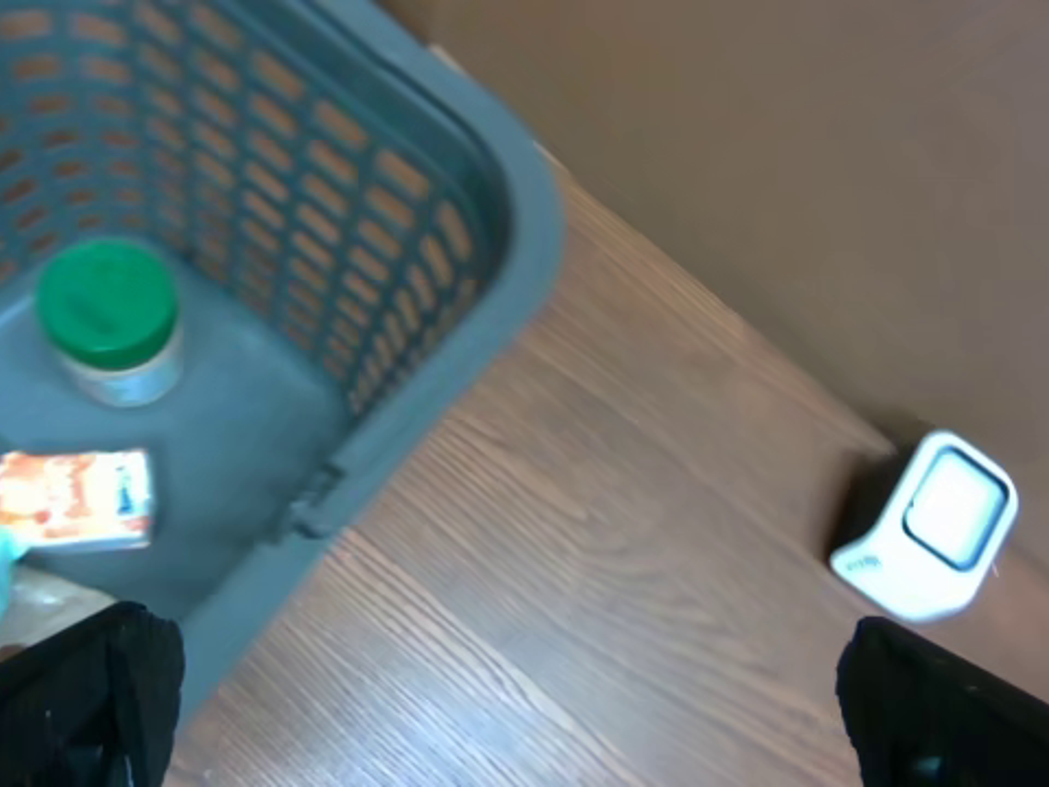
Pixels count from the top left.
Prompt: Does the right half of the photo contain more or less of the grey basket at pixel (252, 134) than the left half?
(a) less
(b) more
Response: a

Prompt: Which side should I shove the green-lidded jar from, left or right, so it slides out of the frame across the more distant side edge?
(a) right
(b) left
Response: b

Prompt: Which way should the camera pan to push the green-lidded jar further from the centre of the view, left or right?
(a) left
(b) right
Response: b

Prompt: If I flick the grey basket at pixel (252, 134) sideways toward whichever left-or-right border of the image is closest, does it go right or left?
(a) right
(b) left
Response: b

